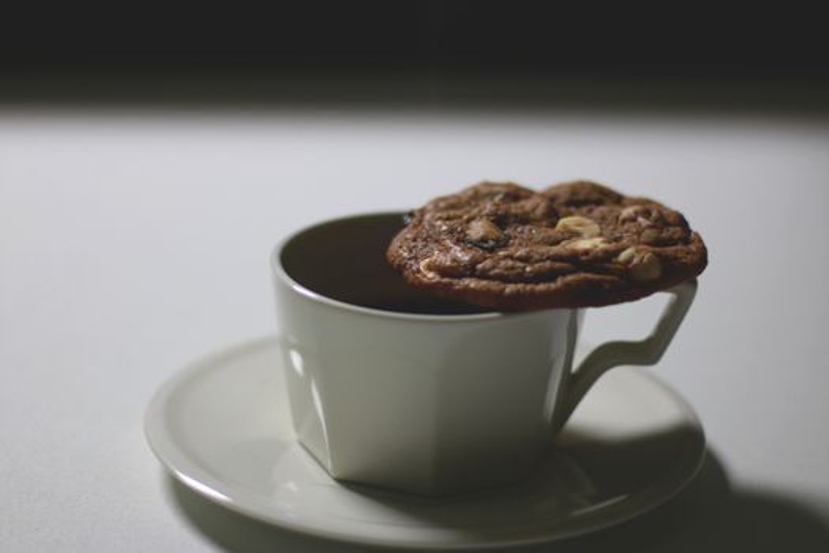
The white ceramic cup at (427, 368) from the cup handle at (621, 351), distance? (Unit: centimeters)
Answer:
roughly 6.8 centimeters
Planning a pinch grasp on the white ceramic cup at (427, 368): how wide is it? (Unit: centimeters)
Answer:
About 9.4 centimeters, judging by the image.
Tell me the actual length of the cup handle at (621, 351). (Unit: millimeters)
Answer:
It's 51 millimeters long.
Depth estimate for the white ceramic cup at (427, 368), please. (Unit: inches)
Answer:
Looks like 15.2 inches.
